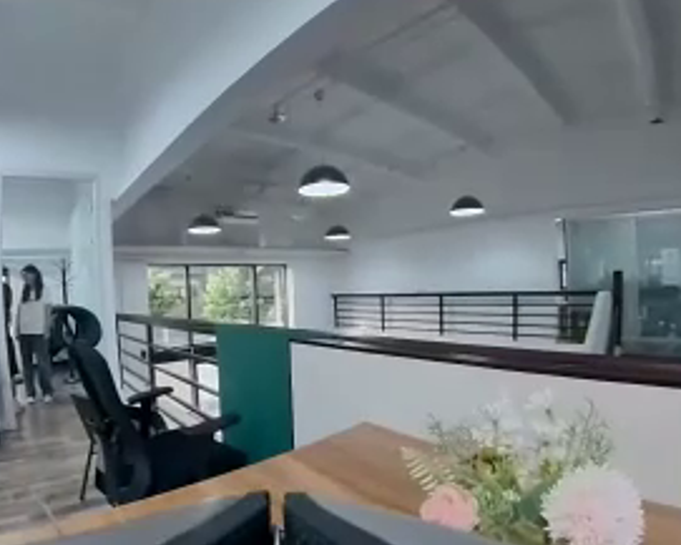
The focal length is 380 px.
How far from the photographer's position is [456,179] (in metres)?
6.057

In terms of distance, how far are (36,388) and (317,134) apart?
15.267ft

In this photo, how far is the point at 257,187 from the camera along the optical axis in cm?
586.3

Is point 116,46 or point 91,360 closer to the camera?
point 91,360

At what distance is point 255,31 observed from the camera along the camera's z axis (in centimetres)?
154.3

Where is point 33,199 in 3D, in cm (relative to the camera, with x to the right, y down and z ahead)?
(-312.6, -83.7, 317.5)

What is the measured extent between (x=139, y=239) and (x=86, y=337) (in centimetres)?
446.5

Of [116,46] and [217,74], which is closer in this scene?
[217,74]

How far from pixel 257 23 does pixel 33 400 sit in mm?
4280

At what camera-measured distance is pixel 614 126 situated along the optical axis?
176.29 inches

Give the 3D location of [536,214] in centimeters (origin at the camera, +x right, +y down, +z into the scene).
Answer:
(279.1, -84.2, 527.8)

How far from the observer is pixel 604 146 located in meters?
4.600

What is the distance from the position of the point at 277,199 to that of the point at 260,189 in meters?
0.339

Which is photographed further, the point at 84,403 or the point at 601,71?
the point at 601,71

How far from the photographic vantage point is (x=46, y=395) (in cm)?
337.3

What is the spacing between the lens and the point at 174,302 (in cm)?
523.5

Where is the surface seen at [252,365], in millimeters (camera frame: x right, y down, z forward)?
(-353, 377, 1482)

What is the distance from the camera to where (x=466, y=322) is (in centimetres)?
598.9

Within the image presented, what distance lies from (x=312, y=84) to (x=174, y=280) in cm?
332.7

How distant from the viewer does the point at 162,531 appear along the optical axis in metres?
0.063

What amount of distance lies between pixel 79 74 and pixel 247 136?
211.8 cm

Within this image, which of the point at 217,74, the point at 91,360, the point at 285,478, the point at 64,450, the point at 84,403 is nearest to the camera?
the point at 285,478

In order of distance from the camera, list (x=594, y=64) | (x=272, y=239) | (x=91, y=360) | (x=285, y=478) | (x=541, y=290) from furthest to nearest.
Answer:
(x=272, y=239)
(x=541, y=290)
(x=594, y=64)
(x=91, y=360)
(x=285, y=478)
